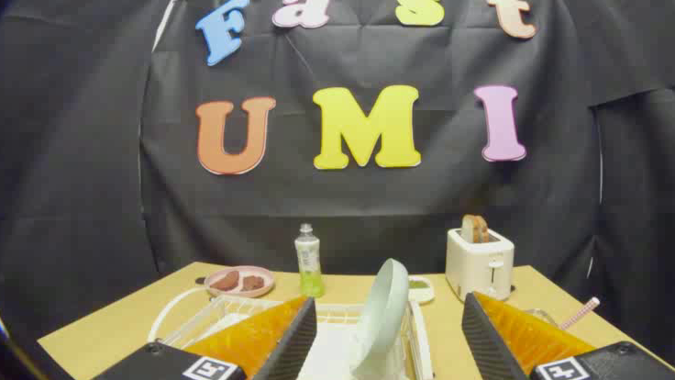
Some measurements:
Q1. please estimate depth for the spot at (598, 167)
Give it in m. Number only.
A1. 0.784

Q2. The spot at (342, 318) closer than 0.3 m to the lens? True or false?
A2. False.

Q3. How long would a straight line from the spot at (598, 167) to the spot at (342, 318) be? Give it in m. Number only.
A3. 1.069

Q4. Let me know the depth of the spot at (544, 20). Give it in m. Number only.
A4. 0.788

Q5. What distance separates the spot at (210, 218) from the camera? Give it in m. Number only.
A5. 1.014

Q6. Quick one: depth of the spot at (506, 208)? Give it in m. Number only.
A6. 0.883

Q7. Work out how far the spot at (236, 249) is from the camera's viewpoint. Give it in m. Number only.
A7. 1.012

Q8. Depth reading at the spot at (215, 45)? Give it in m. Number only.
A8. 1.002

